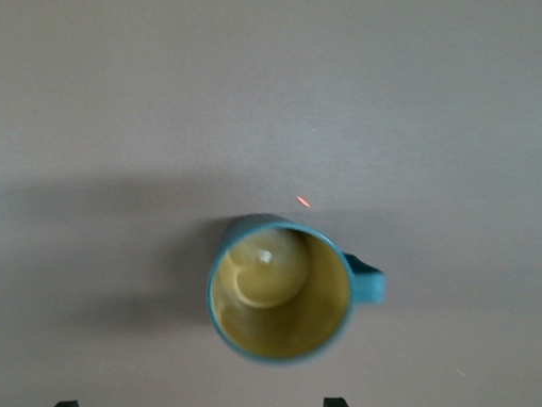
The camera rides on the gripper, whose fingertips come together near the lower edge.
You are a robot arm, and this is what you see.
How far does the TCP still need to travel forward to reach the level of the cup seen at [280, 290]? 16.3 centimeters
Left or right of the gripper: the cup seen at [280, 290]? right
